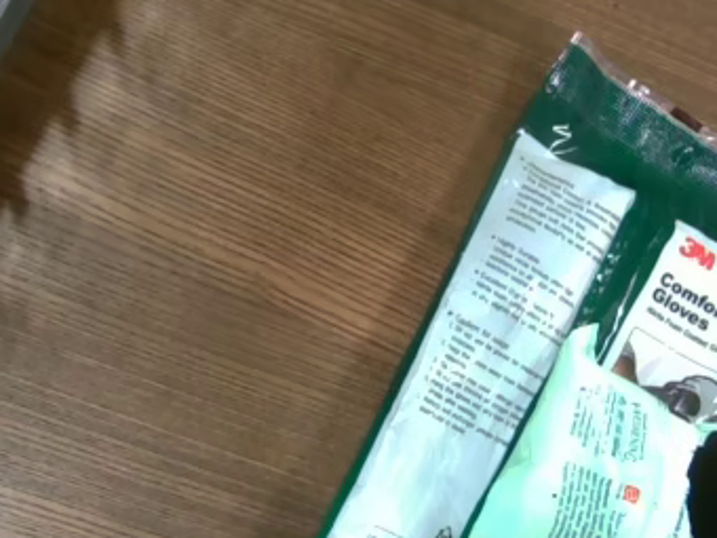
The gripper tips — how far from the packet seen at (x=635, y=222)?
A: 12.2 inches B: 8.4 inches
B
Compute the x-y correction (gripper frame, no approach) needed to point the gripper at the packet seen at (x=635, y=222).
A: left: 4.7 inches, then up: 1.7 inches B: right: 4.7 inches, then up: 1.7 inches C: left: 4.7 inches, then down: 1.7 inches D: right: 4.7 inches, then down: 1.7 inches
D
